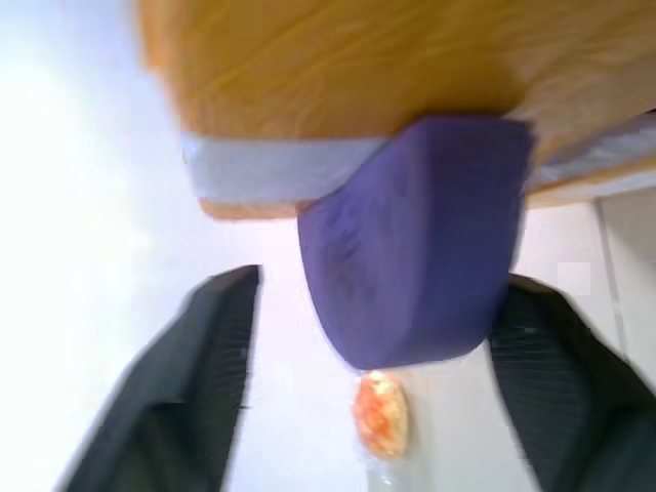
Q: What's the distance from my viewpoint to the spot at (443, 132)?
A: 6.4 cm
Q: is the spot at (215, 333) closer than 3.2 cm to the camera
Answer yes or no.
A: no
Q: How far does the spot at (388, 181) lie from the point of view of this shot?
A: 7.1 cm
Q: Between the spot at (342, 177) and the spot at (375, 83), which is at greater depth?
A: the spot at (342, 177)
Q: How far off is the spot at (414, 163) from whoever took this picture?
A: 6.5 cm
Q: I'd like the distance from the camera to the spot at (564, 342).
A: 6.9 cm
Q: For the log: distance between the spot at (564, 342) and the spot at (375, 83)?
A: 5.3 cm
